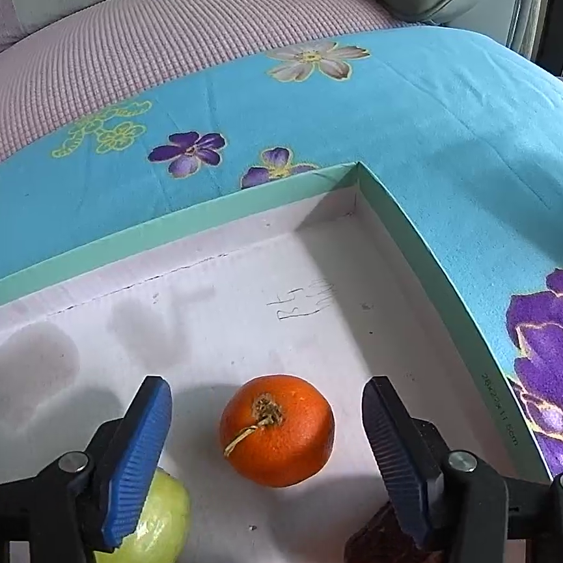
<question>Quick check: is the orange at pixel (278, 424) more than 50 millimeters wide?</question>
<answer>nope</answer>
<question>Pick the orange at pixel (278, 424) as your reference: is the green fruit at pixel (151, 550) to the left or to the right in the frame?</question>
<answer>left</answer>
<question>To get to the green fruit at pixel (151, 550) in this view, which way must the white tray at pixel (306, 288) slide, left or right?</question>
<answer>left</answer>
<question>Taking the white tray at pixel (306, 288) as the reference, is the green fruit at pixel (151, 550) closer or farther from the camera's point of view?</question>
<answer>closer</answer>
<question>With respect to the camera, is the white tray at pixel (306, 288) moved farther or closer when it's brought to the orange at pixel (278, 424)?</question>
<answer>closer</answer>
